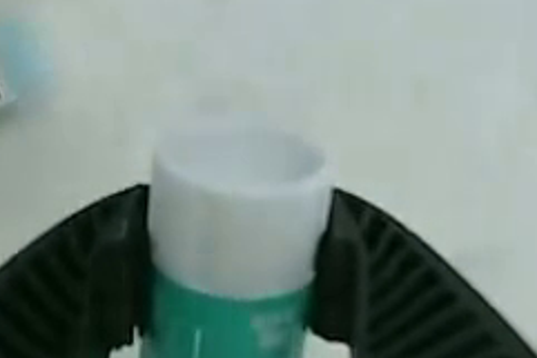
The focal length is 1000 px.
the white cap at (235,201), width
2.1 centimeters

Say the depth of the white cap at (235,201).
11.4 centimeters

